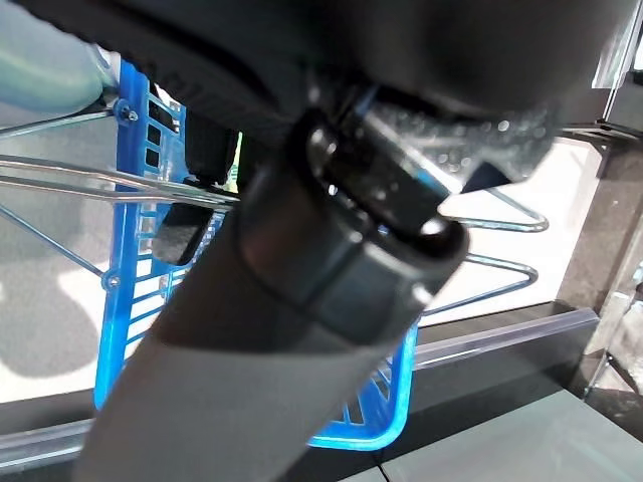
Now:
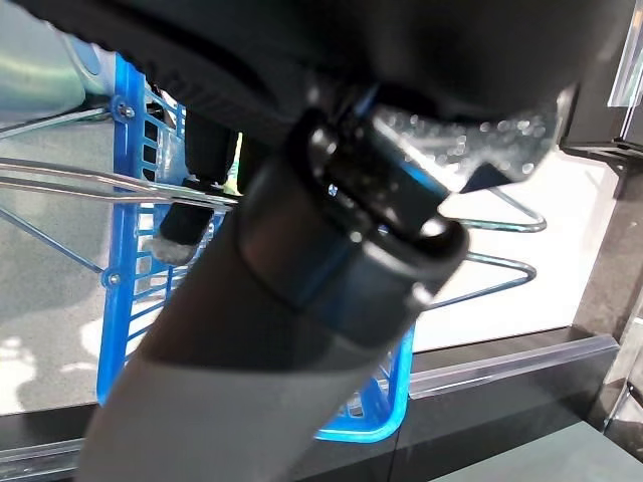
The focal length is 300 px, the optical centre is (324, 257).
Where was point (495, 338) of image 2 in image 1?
[483, 314]
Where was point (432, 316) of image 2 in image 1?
hidden
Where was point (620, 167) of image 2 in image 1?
[603, 147]
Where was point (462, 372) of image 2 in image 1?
[452, 346]
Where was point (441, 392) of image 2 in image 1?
[432, 365]
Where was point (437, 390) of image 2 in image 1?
[428, 363]
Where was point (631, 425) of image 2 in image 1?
[610, 392]
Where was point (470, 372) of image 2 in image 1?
[459, 345]
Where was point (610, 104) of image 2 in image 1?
[594, 86]
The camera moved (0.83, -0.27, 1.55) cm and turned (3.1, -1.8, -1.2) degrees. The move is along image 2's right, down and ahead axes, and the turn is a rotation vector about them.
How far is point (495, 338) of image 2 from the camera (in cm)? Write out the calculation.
Match in image 1: (483, 314)
Lens distortion: small
Without the rotation = (483, 314) rotated by (-3.1, 1.8, 1.2) degrees = (496, 336)
Disparity in y = 336 − 338 = -2 px, too small to triangulate
Depth by eye ≈ 90.8 cm
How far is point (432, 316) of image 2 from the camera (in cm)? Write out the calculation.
Match in image 1: hidden, so can't triangulate
Depth by eye ≈ 77.8 cm
